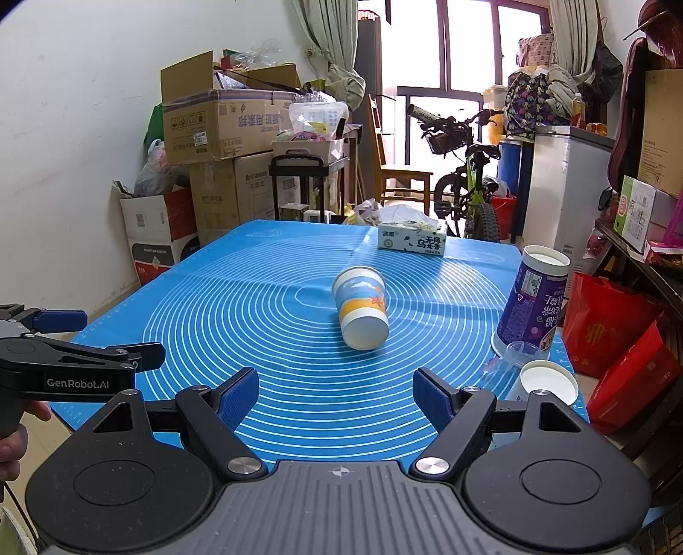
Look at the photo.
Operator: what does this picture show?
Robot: it shows a black two-fingered gripper facing a blue-covered table with some cups on it, in a cluttered room.
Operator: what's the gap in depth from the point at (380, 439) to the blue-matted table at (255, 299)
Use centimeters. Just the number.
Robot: 21.1
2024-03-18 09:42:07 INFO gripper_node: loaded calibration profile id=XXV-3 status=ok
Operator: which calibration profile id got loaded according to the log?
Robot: the loaded calibration profile id was XXV-3.
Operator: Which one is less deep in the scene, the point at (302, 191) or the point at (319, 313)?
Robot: point at (319, 313)
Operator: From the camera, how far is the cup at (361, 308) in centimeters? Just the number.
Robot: 34.0
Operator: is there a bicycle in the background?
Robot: yes, there is
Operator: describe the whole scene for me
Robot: a black gripper with blue pads reaches over a table covered in a blue mat with white curved lines, where a paper cup lies tipped over near the middle. more cups and a purple container sit on the right side of the table. behind it is a cluttered room with stacked cardboard boxes, a wooden chair, a bike and a bright window with curtains.
